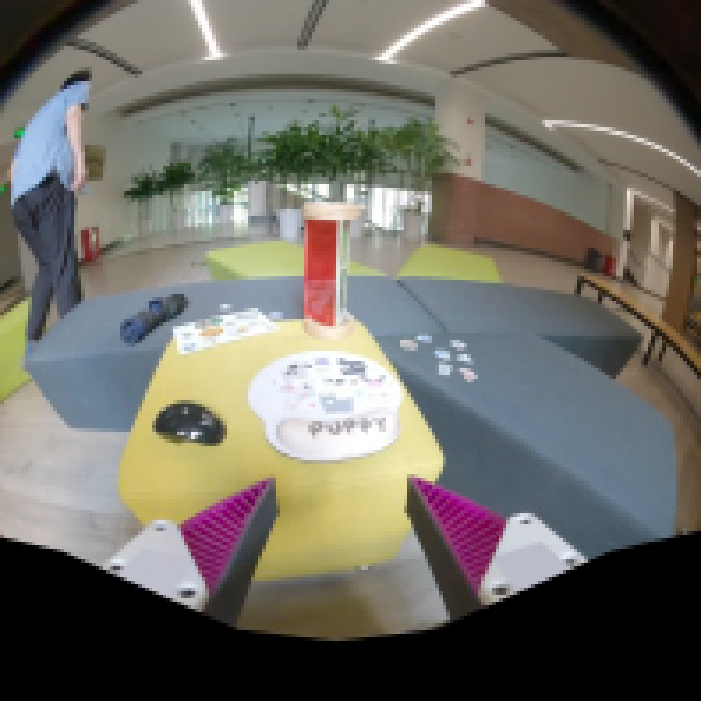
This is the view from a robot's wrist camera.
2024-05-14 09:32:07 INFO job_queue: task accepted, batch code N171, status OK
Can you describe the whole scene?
A two-jawed gripper faces a yellow padded seat in a bright indoor lounge, with a few items set out on top of it. Blue-grey and green seats surround it, and leafy plants stand in the background. A person in a blue shirt and dark trousers is standing off to the left.
Range to the point at x=323, y=267? I need it in centimetres. Use a full sentence.
The z-distance from the camera to the point at x=323, y=267 is 54 cm.
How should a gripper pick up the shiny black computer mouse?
Grip it gently by its two sides and lift it straight up, as its smooth top could slip.
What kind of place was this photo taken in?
An indoor lobby or lounge area
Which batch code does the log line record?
N171
